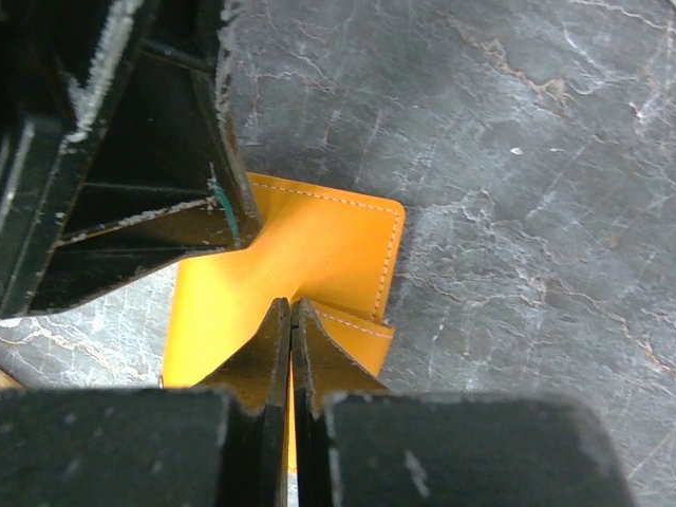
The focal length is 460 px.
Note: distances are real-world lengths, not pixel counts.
the spot at (424,151)–the spot at (228,188) distance: 8 centimeters.
lens-to-spot at (381,472) distance: 3 centimeters.
distant one of the spot at (439,62), the spot at (192,63): The spot at (439,62).
d_depth(the spot at (424,151), the spot at (57,150)): 10 centimeters.
depth to the spot at (405,75): 16 centimeters.
depth of the spot at (228,188): 12 centimeters.
